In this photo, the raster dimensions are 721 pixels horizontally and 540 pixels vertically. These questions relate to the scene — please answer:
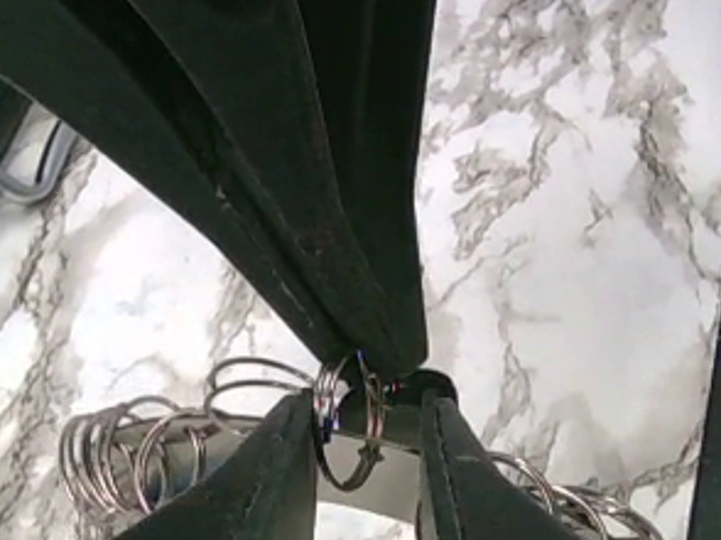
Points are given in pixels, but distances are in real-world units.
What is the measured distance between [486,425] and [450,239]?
0.322 ft

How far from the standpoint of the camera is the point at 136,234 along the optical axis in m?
0.461

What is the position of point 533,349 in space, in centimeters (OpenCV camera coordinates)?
(7.2, 3.3, 39.4)

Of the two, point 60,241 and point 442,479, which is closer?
point 442,479

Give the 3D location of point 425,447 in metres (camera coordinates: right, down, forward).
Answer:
(0.008, 0.023, 0.122)

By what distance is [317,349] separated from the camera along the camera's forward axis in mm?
149

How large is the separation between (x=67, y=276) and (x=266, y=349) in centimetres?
10.7

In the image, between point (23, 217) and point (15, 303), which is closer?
point (15, 303)

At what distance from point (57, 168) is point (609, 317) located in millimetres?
279

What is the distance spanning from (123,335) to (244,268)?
11.83 inches

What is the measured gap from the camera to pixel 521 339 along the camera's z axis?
397 millimetres

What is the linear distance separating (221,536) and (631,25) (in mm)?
484

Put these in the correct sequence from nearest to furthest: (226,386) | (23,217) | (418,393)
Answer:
(418,393) < (226,386) < (23,217)

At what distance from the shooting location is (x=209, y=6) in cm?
9.8

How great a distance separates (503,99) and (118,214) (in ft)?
0.658

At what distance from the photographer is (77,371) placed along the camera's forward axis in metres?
0.414

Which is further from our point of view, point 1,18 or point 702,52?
point 702,52

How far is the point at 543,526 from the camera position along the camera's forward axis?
9.3 centimetres

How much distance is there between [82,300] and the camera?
439mm

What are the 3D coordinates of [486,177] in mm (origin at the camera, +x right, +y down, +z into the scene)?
(61, -44, 459)

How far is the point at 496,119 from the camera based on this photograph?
1.586 ft

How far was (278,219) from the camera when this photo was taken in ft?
0.421

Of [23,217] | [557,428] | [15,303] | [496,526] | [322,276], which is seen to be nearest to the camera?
[496,526]
